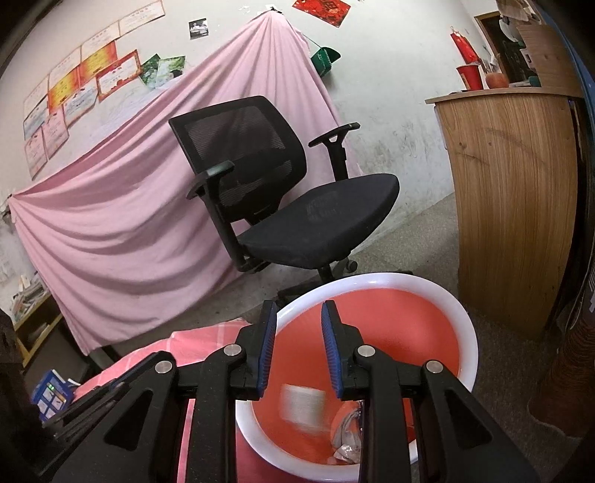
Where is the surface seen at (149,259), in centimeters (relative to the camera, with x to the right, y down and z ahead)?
(-68.7, 5.5, 91.9)

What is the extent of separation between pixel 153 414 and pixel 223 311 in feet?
4.073

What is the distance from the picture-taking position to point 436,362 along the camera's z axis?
0.209 ft

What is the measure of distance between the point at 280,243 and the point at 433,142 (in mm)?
1492

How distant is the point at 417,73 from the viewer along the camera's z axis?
110.1 centimetres

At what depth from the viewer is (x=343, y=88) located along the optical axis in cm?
102.2

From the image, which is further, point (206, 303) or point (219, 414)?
point (206, 303)

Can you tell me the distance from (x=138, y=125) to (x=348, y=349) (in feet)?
3.835

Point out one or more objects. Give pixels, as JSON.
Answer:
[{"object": "blurred packet", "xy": [301, 407]}]

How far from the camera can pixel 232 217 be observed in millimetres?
767

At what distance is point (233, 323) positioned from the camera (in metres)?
0.392

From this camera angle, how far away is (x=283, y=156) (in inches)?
33.88

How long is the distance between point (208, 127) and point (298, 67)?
59.9cm

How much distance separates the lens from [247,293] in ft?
3.935

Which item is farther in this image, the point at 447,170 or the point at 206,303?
the point at 447,170

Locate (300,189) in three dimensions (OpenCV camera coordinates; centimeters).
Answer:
(2.5, -27.6, 104.6)

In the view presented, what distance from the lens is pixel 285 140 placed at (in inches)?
33.64

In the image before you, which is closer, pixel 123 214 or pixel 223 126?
pixel 223 126
